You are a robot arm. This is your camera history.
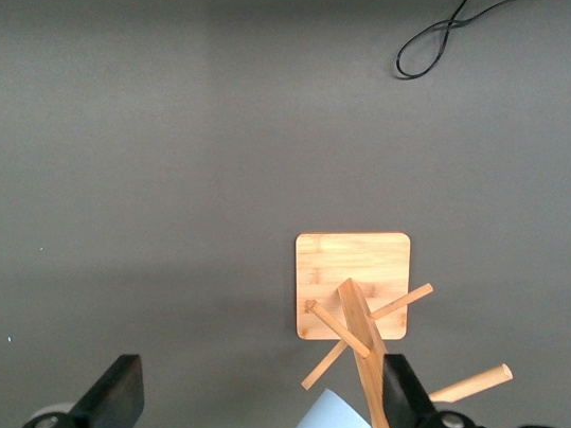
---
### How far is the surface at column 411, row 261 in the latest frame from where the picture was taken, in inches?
23.3 in.

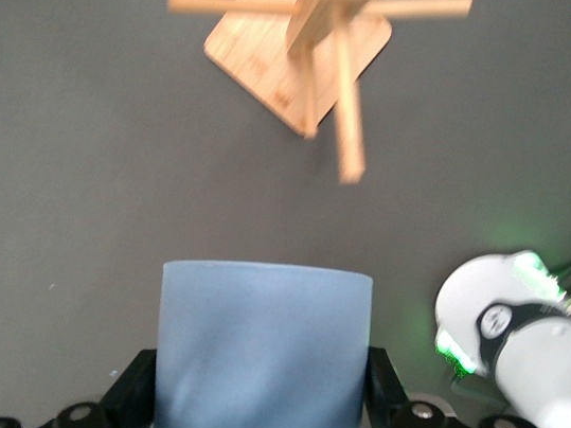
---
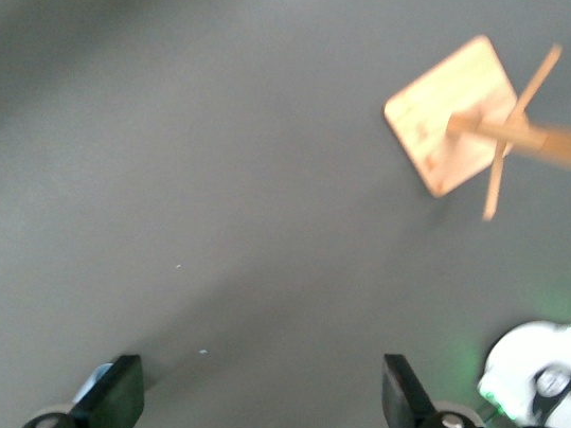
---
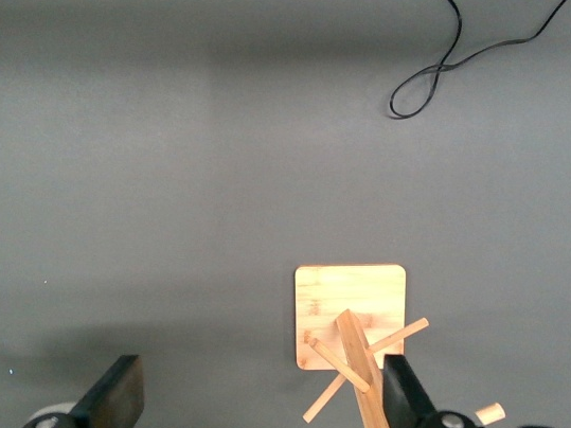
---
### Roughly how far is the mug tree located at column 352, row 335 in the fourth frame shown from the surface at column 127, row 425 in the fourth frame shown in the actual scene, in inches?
16.3 in.

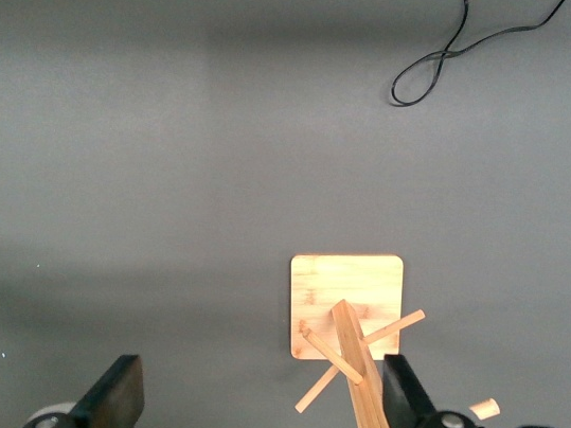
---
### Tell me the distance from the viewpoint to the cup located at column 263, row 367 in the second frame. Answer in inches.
4.7 in.

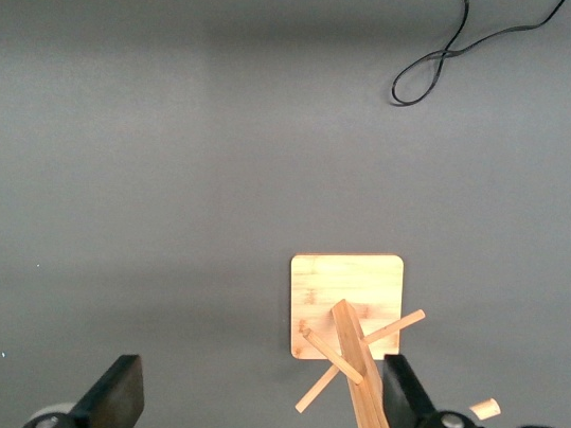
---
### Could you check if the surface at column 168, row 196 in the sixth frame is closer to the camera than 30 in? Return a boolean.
True

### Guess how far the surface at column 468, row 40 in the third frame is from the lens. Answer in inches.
21.7 in.

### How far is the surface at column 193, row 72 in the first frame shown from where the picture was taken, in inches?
22.0 in.

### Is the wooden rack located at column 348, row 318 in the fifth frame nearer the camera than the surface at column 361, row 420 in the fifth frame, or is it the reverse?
The surface at column 361, row 420 in the fifth frame.

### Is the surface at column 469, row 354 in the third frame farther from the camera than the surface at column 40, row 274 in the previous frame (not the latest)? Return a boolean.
True

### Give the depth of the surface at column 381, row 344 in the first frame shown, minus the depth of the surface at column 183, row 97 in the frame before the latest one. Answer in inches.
-6.7 in.

